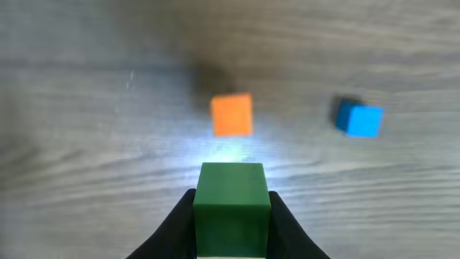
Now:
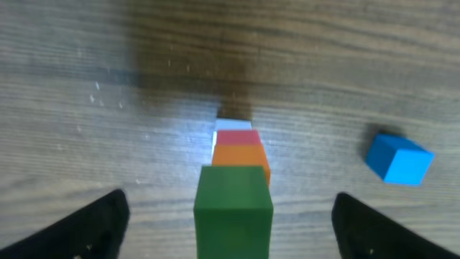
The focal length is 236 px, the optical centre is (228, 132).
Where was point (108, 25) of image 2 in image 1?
[141, 32]
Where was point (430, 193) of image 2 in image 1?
[396, 153]
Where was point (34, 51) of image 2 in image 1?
[90, 53]
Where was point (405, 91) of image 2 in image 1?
[356, 67]
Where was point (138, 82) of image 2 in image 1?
[160, 71]
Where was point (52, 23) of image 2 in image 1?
[104, 33]
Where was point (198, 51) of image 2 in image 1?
[202, 46]
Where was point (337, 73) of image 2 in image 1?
[303, 56]
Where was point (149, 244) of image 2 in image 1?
[165, 212]
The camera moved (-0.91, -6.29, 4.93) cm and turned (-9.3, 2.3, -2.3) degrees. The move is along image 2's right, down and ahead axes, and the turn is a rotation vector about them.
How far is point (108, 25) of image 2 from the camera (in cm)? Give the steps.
Same point in image 1: (141, 32)
Lens distortion: small
Without the rotation = (141, 32) rotated by (9.3, -2.3, 2.3) degrees = (127, -23)
Disparity in y = -23 − 25 = -48 px
Pixels from centre = -23 − 132 = -155 px
Depth = (focal length × move down − pixels from centre × move ahead) / disparity = (236 × (-6.29) − (-155) × 4.93) / (-48) = (-1484.44 − (-764.15)) / (-48) = -720.29 / (-48) = 15.0 cm
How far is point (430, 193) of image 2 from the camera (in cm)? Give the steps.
Same point in image 1: (396, 153)
Lens distortion: small
Without the rotation = (396, 153) rotated by (9.3, -2.3, 2.3) degrees = (381, 121)
Disparity in y = 121 − 193 = -72 px
Pixels from centre = 121 − 132 = -11 px
Depth = (focal length × move down − pixels from centre × move ahead) / disparity = (236 × (-6.29) − (-11) × 4.93) / (-72) = (-1484.44 − (-54.23)) / (-72) = -1430.21 / (-72) = 19.9 cm
